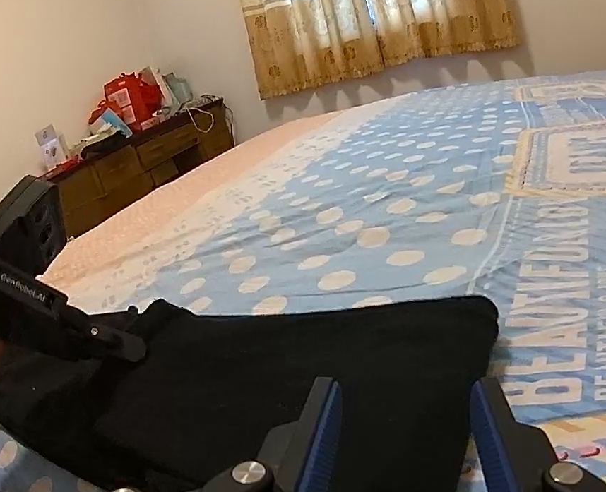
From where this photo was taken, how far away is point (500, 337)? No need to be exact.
21 centimeters.
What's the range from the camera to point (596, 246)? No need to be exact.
That's 25 centimeters.
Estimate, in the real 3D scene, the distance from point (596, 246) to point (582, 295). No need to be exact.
Estimated: 7 centimeters.
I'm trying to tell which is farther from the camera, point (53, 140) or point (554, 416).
Looks like point (53, 140).
